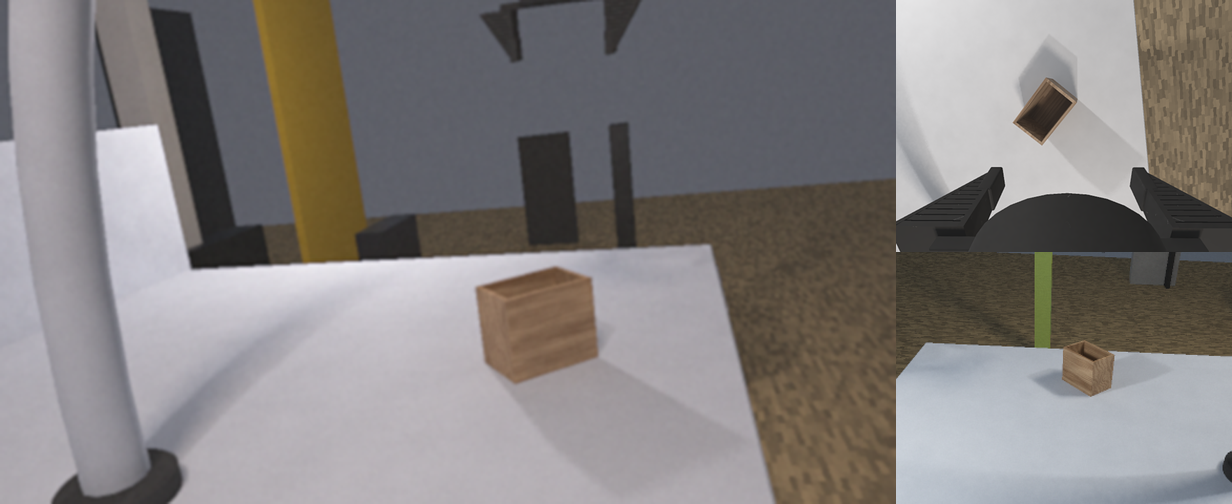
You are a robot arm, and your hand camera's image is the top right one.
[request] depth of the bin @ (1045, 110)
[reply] It's 40.0 centimeters away.
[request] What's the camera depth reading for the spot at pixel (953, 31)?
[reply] 38.5 centimeters or so.
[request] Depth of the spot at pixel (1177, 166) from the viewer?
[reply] About 107.3 centimeters from the camera.
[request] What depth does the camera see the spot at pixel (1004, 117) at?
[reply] The camera is 41.4 centimeters from the spot at pixel (1004, 117).
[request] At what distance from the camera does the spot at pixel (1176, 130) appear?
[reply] Depth: 103.2 centimeters.
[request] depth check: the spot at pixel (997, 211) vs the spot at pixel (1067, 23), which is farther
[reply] The spot at pixel (997, 211) is more distant.
